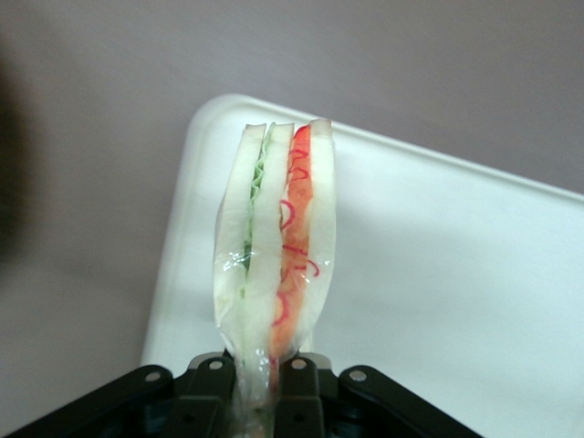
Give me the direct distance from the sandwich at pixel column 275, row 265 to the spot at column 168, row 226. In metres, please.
0.164 meters.
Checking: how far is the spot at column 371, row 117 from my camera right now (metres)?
0.253 meters.
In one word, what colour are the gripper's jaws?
Black
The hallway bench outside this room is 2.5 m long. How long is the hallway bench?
2.5 m
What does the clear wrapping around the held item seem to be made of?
Thin transparent plastic
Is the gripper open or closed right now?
Closed on the wrapped item
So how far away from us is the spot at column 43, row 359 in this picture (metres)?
0.296 meters.
